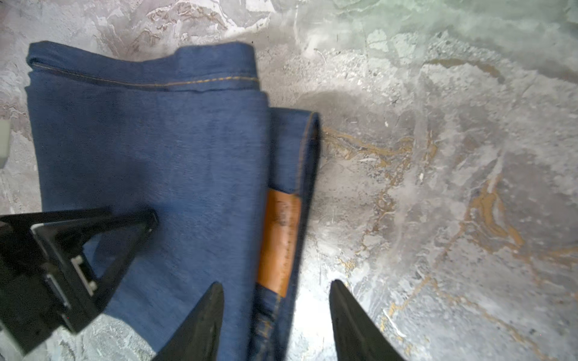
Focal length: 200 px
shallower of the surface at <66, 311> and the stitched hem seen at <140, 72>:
the surface at <66, 311>
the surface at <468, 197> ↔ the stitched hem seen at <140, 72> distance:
25.3 cm
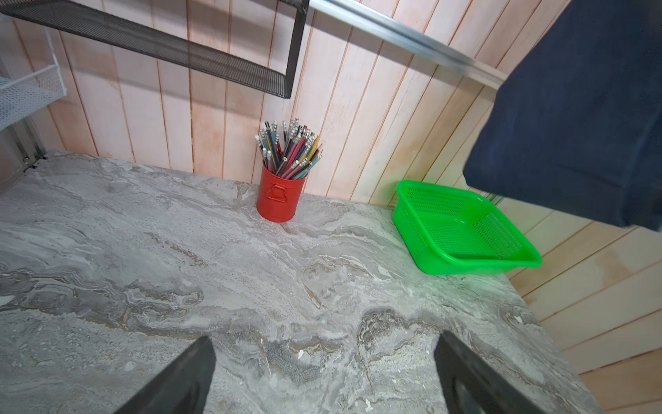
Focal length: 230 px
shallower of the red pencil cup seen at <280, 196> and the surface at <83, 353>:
the surface at <83, 353>
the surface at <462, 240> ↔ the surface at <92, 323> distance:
83.0 cm
